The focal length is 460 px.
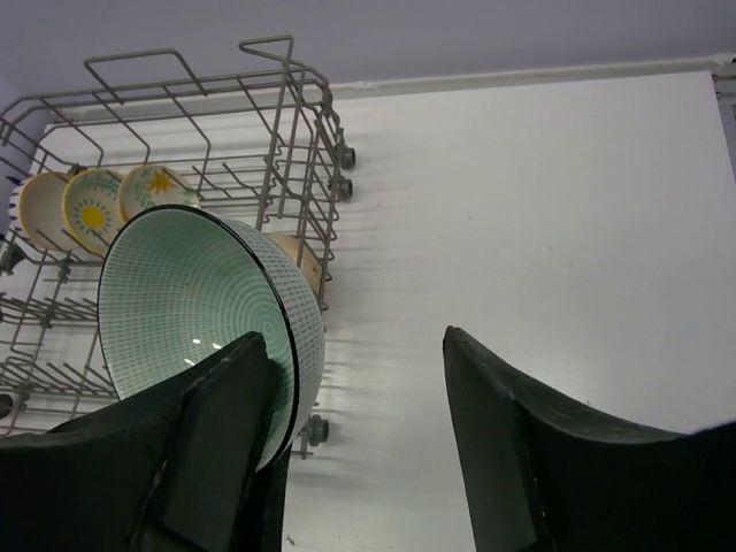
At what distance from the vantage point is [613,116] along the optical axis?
2.025ft

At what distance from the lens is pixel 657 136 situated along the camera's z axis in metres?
0.596

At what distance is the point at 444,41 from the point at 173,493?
696mm

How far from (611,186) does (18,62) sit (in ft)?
3.092

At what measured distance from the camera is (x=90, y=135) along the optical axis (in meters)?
0.777

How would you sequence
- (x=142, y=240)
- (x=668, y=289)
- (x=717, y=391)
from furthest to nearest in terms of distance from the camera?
1. (x=668, y=289)
2. (x=717, y=391)
3. (x=142, y=240)

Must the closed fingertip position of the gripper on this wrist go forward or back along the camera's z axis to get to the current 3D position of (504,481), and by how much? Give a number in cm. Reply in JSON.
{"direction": "back", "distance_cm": 6.4}

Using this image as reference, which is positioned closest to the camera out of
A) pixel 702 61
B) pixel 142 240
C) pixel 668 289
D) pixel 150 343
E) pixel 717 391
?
pixel 142 240

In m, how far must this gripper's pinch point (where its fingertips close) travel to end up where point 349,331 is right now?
0.439

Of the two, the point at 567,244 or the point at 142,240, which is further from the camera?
the point at 567,244

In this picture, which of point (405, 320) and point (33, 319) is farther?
point (33, 319)

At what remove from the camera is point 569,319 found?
53.9 cm

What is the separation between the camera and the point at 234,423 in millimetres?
113

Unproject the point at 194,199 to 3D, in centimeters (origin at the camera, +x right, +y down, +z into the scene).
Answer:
(-25.1, -11.4, 64.7)

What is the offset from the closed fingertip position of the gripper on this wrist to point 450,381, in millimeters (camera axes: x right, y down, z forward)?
(30, 12, -8)

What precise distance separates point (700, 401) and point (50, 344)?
838 mm

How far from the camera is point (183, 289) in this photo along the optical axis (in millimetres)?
213

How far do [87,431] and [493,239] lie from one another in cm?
56.5

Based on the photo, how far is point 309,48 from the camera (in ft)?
2.214

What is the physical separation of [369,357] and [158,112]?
0.562 metres

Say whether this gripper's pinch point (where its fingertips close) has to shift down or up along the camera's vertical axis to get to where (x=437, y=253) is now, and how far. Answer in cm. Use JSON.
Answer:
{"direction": "up", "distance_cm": 5.3}

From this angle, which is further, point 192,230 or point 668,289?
point 668,289

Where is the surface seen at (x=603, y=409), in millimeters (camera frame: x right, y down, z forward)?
(258, 145, 499)

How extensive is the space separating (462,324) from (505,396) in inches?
18.97

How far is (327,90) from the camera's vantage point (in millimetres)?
533

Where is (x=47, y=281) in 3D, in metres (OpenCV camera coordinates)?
(-0.482, 0.003, 0.672)

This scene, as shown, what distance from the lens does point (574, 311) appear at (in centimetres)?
54.1
